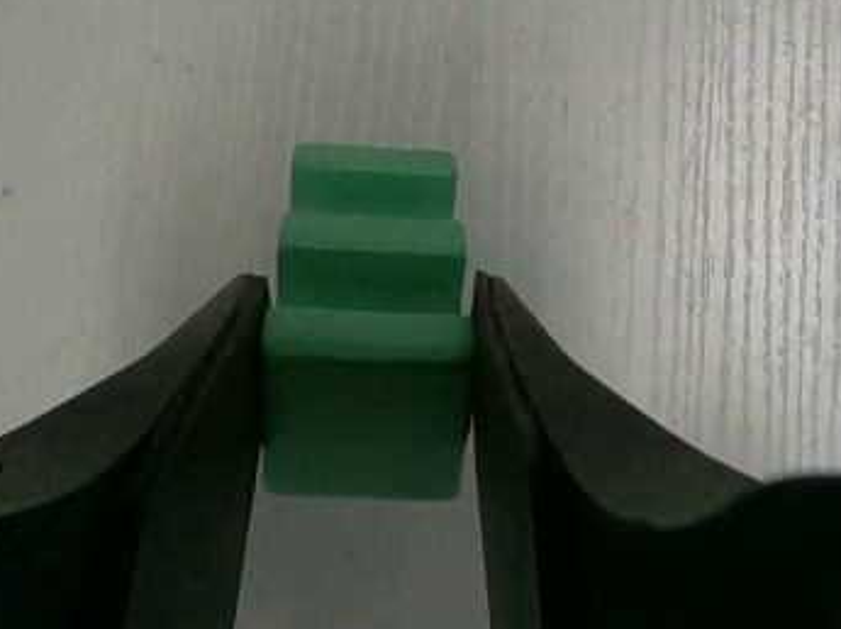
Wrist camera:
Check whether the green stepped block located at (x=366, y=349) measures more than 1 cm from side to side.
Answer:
yes
